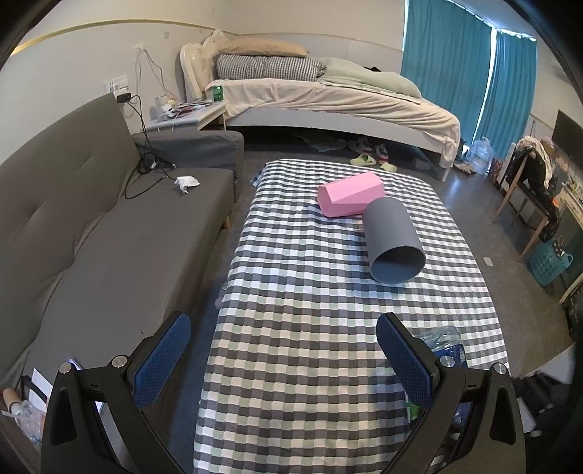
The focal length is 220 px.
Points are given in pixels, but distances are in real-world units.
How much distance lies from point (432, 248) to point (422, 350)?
0.30 m

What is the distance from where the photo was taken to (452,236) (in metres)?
0.33

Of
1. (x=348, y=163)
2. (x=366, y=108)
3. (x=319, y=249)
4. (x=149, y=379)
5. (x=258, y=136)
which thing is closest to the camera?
(x=149, y=379)

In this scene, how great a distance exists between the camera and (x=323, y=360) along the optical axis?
0.20 metres

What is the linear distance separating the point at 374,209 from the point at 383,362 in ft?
0.62

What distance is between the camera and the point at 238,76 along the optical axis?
51.51 inches

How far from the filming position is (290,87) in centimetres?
125.7

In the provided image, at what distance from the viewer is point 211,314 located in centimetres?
68.5

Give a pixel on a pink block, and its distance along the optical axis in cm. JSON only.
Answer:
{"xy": [349, 198], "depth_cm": 31.3}

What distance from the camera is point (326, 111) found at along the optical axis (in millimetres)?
1333

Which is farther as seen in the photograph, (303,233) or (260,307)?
(303,233)

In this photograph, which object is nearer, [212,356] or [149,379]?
[149,379]

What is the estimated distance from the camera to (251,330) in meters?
0.22

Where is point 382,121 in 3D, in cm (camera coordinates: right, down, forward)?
(71.6, -92.1, 130.2)

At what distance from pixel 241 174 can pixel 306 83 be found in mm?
968

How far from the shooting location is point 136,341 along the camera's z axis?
0.40m

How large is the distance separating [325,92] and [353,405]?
1658 millimetres

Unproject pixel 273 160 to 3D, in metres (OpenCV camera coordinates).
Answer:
(-0.067, -0.658, 1.561)
